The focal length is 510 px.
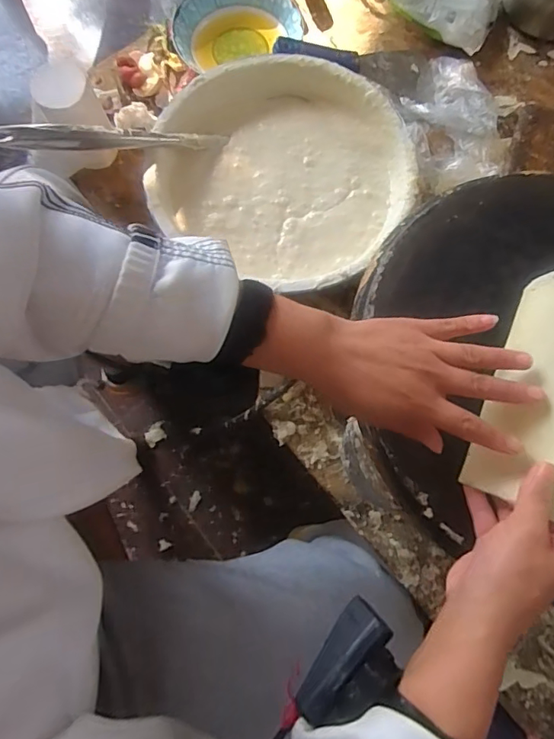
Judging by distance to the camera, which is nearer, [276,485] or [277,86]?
[277,86]

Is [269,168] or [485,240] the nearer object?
[485,240]

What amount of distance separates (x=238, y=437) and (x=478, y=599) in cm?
75.1

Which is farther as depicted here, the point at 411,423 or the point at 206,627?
the point at 206,627

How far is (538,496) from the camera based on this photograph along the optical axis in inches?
13.85

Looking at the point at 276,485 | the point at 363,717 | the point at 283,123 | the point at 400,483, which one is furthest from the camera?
the point at 276,485

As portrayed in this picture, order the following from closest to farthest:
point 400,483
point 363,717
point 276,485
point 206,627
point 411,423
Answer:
point 363,717, point 411,423, point 400,483, point 206,627, point 276,485

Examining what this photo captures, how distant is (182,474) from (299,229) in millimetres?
648

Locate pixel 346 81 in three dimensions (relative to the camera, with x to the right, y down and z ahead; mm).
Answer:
(81, -337, 545)

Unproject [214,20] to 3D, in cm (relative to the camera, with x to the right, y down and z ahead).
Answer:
(-8.7, -48.2, 63.8)

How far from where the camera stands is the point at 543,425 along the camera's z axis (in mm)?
374

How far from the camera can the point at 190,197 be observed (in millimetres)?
568

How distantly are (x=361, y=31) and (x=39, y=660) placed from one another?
781 mm

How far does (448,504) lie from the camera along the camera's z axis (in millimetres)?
443

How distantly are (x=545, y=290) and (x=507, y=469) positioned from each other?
140 millimetres

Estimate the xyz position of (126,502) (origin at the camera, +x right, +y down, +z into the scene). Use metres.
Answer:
(-0.287, 0.244, 1.053)

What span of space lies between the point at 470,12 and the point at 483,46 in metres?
0.052

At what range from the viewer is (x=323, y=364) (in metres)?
0.375

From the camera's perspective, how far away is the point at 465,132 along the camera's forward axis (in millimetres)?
608

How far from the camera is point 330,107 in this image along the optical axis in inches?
22.65

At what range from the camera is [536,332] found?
1.263 feet

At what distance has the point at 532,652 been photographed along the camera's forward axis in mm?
550

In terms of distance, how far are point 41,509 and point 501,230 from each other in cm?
42.9
